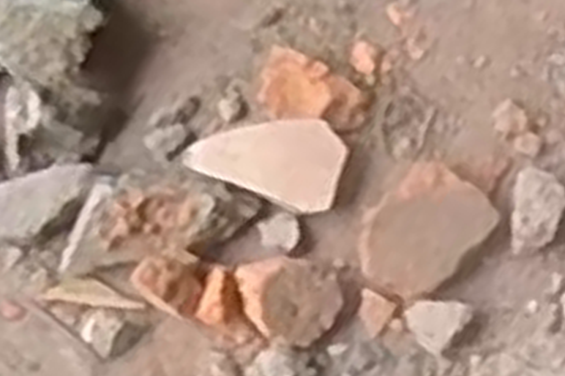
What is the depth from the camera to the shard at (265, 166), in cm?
56.3
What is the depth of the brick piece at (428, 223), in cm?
55.9
